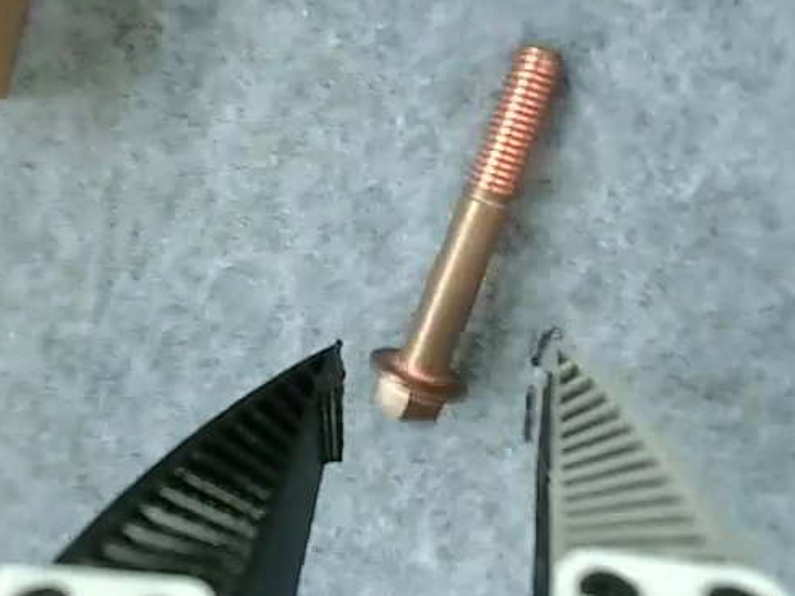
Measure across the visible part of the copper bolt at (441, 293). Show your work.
True size ≈ 7.3 cm
Edges: (403, 419), (510, 71)
Size in pixels = sqrt((510 - 403)^2 + (419 - 71)^2) = 364 px
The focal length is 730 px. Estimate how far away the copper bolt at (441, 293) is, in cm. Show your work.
Depth = focal length * true size / size in pixels = 730 * 7.3 / 364 = 14.6 cm
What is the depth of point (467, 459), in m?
0.165
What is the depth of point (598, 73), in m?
0.134
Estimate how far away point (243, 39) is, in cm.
14.9
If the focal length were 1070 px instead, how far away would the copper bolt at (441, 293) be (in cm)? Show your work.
Depth = focal length * true size / size in pixels = 1070 * 7.3 / 364 = 21.5 cm
